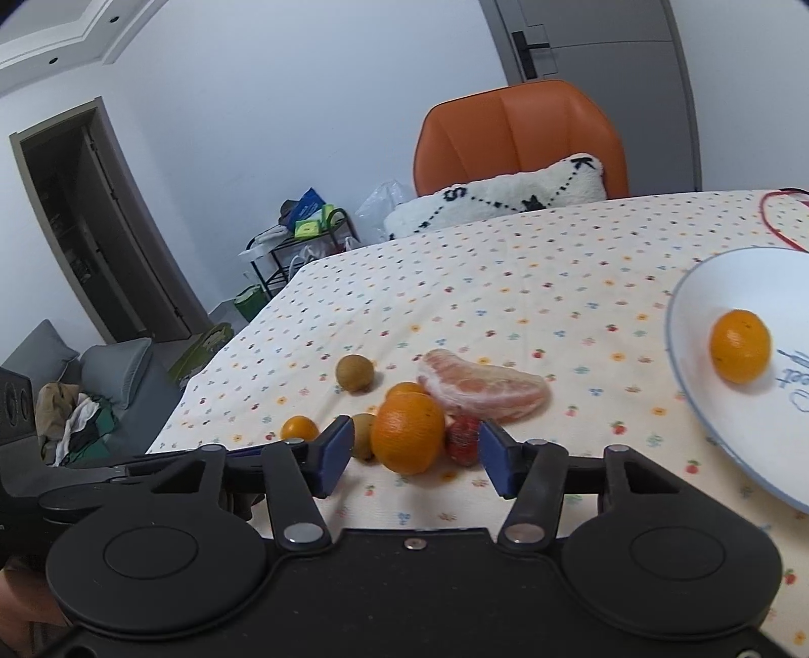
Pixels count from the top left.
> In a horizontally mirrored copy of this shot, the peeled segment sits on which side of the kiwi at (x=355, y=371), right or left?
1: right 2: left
2: left
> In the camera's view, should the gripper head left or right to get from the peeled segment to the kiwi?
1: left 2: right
1: left
